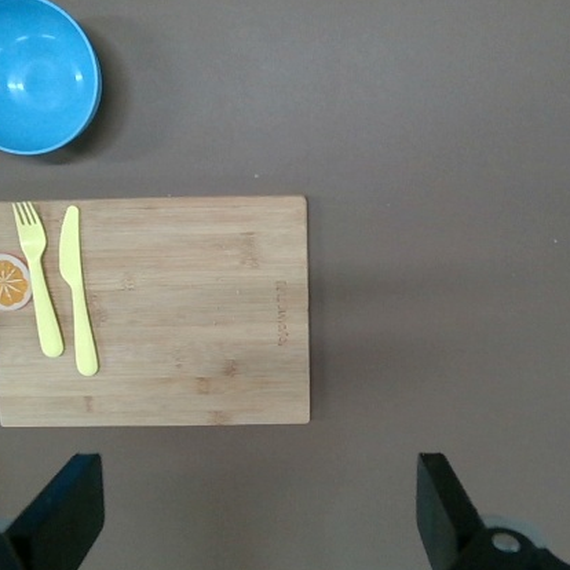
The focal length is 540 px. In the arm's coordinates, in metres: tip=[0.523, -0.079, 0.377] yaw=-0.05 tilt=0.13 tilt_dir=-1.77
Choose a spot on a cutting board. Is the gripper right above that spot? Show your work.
Cutting board: at (167, 313)
Going straight down, the gripper lands at: (291, 246)
Gap right in the image ≈ -0.126 m
Gap up in the image ≈ -0.065 m
Image right, in the arm's axes = (cos(yaw), sin(yaw)) = (cos(-0.05), sin(-0.05)) = (0.999, -0.050)
Image up, in the arm's axes = (-sin(yaw), cos(yaw)) = (0.050, 0.999)
Move = gap right × image right + gap up × image up = -0.126 × (0.999, -0.050) + (-0.065) × (0.050, 0.999) = (-0.129, -0.059) m
Target = tip + move = (0.523, -0.079) + (-0.129, -0.059) = (0.394, -0.138) m
Length of the move = √((-0.129)² + (-0.059)²) = 0.142 m
Lined up (within 0.02 m)? 0.142 ≥ 0.02, so no
